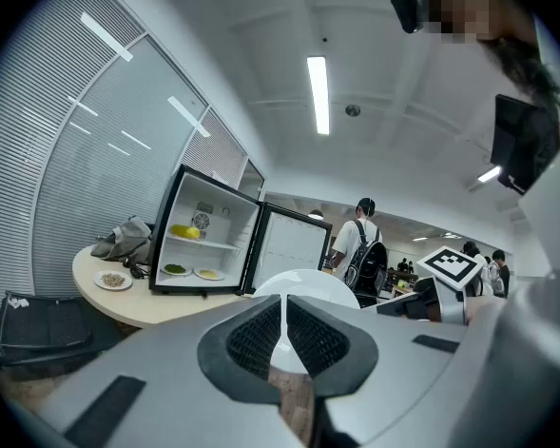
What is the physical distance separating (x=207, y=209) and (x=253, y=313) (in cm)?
76.1

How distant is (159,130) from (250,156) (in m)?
1.722

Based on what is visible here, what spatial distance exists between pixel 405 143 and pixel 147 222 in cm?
425.5

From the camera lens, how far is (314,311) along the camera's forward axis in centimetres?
7.8

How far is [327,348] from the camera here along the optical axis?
0.061 metres

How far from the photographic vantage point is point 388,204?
2.453 m

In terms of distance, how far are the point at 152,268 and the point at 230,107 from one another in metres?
2.380

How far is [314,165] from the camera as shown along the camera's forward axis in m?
3.068

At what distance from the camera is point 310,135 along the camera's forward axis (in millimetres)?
2889

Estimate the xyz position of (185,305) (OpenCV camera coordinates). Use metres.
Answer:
(-0.340, 0.297, 0.426)

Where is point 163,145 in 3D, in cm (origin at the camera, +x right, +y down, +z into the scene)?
(-115.8, -77.9, 108.1)

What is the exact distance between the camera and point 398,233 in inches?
155.39

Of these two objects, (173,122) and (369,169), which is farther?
(369,169)

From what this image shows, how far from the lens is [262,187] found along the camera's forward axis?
336.0 cm

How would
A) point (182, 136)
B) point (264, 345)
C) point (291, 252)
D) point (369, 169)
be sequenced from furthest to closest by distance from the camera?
1. point (369, 169)
2. point (182, 136)
3. point (291, 252)
4. point (264, 345)

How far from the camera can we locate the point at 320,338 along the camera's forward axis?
67mm

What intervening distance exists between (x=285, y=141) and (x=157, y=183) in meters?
3.061

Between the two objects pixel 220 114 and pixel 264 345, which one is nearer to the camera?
pixel 264 345

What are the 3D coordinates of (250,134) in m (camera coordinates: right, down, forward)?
(-0.552, -1.669, 2.393)

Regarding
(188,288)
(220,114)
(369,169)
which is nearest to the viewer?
(188,288)

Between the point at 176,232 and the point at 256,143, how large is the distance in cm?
264.8

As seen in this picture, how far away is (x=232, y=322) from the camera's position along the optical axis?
65mm

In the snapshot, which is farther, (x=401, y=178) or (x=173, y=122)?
(x=401, y=178)
